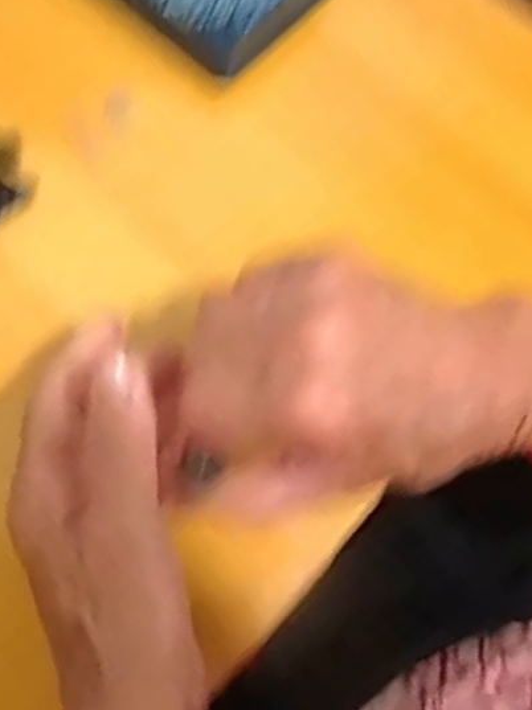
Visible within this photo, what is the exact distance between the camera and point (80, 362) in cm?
29.6

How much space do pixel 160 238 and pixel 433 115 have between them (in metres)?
0.163

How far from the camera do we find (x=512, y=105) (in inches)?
16.61

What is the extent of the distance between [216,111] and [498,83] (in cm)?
15.1

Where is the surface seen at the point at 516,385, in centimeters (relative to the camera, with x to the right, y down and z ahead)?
(8.4, 1.0, 27.5)

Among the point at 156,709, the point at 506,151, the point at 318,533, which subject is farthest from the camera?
the point at 506,151

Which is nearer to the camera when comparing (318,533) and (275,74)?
(318,533)

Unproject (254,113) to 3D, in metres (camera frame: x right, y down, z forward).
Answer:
(-0.006, -0.127, 0.402)

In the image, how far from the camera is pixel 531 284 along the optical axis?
38.9 centimetres

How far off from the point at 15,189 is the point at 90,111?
56mm

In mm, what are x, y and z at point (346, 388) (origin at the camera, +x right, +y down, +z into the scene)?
(24, 10, 247)

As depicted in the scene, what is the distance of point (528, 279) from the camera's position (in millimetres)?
391

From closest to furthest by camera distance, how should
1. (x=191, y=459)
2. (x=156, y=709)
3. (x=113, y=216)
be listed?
(x=156, y=709), (x=191, y=459), (x=113, y=216)

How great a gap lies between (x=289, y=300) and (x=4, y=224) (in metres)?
0.179

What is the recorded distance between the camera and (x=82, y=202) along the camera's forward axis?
1.237 feet

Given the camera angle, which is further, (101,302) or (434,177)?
(434,177)

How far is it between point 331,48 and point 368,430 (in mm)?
256

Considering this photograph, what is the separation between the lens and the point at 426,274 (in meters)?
0.390

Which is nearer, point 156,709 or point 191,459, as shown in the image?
point 156,709

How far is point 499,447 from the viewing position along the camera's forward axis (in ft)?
0.916

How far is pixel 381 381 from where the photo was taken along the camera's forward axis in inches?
9.87

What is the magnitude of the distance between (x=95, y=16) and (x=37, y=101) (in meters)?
0.058

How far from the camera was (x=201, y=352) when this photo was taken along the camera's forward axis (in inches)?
10.77
